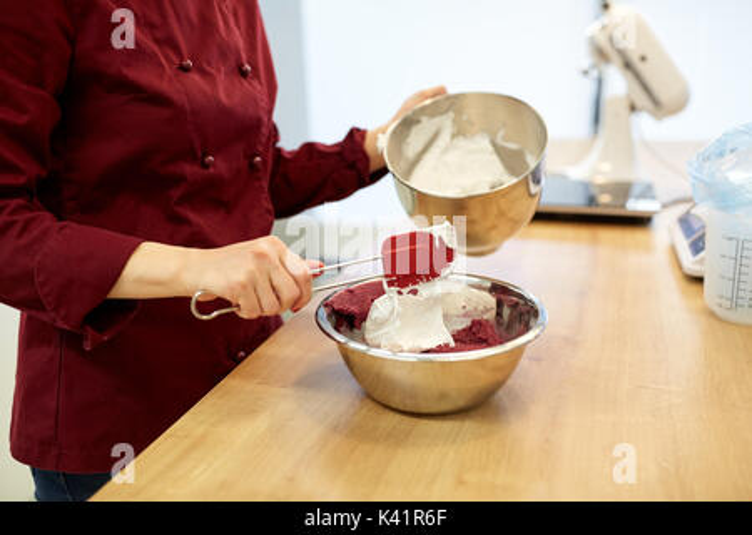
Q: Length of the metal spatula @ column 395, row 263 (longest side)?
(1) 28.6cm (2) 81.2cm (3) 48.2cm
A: 1
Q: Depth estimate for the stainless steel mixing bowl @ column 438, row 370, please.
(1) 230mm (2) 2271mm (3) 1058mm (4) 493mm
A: 3
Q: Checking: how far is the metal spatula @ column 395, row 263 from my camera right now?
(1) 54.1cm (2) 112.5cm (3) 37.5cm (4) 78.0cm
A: 2
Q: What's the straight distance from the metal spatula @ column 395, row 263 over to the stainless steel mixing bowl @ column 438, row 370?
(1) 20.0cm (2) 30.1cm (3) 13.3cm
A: 3
